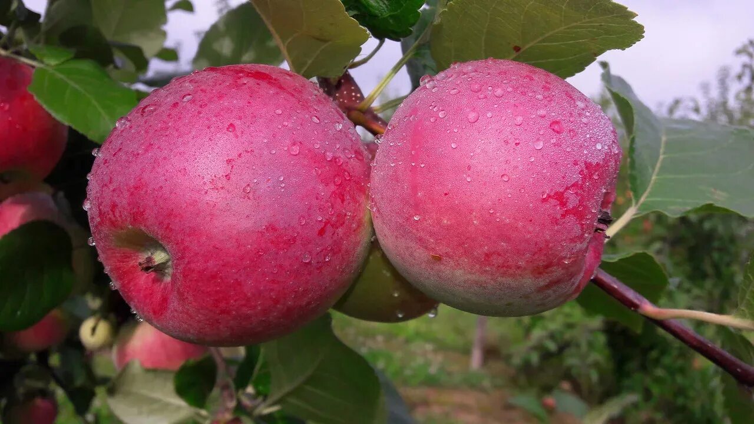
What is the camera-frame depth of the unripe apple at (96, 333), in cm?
33.4
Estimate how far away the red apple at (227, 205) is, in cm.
15.3
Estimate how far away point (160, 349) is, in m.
0.352
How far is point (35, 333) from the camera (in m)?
0.324
